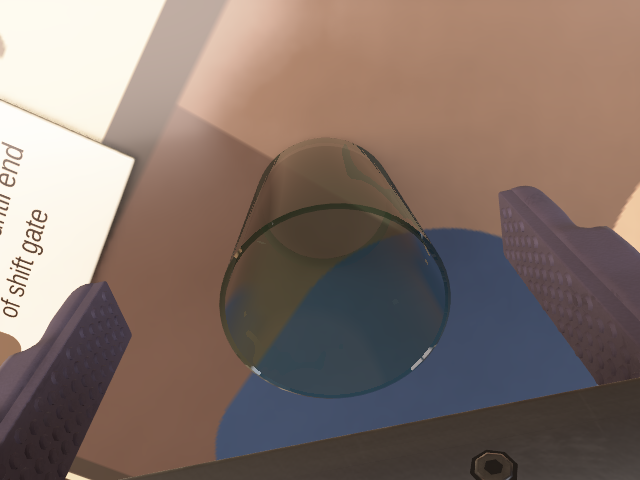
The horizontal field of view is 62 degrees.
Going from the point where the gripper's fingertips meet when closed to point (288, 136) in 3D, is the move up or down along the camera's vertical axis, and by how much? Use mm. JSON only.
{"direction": "up", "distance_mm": 55}

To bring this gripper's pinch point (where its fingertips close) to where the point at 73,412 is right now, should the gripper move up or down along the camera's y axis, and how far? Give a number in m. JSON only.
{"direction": "down", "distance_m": 0.032}

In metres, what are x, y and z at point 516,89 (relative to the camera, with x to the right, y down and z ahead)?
(0.087, -0.067, 0.238)

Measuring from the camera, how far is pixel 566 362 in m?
0.308

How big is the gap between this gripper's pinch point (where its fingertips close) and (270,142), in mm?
108

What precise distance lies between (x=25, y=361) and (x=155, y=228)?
0.479ft

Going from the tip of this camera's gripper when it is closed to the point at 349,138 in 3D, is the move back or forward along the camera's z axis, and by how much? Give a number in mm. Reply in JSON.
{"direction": "forward", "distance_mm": 93}

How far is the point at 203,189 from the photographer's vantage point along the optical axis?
0.834ft

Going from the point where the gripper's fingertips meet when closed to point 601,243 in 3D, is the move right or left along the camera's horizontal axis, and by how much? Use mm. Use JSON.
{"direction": "right", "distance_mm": 62}

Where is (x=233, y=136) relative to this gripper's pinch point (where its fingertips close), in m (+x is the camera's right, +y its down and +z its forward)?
(-0.035, -0.055, 0.091)

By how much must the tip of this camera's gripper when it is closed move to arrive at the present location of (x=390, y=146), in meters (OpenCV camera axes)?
(0.037, -0.051, 0.095)

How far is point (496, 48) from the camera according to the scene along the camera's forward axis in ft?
0.755

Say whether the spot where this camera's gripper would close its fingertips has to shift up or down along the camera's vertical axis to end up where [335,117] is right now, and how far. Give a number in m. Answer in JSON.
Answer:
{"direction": "up", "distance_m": 0.063}

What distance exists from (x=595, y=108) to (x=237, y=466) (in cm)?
24.0

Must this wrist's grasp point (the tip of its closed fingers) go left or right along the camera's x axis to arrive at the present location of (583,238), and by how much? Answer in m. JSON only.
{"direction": "right", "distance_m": 0.059}

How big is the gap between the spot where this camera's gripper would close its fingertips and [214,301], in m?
0.141

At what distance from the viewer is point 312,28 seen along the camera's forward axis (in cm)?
22.4

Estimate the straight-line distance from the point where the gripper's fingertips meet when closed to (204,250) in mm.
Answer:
128

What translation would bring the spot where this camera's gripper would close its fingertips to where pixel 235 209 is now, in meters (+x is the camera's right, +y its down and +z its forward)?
(-0.037, -0.022, 0.107)

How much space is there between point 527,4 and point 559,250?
0.153 meters
